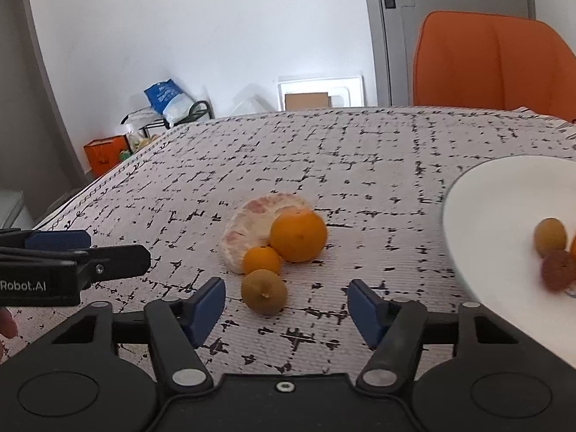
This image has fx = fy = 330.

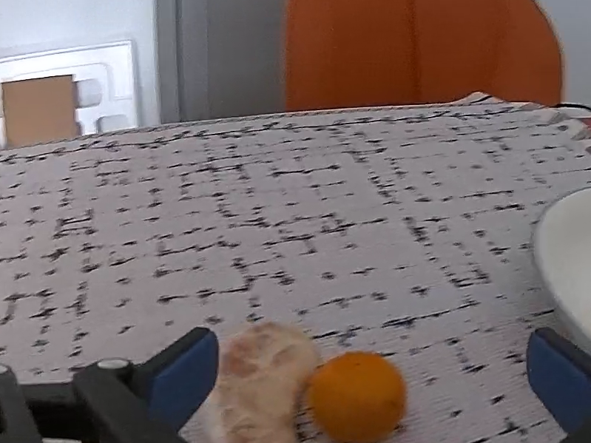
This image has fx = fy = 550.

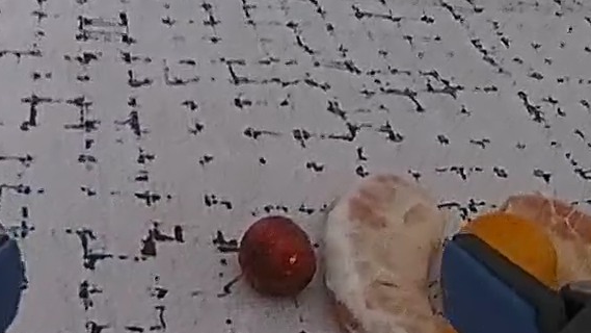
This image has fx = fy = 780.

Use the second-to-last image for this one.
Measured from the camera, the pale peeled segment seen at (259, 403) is 204 mm away.
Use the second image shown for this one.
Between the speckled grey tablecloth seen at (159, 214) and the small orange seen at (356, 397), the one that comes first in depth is the small orange.
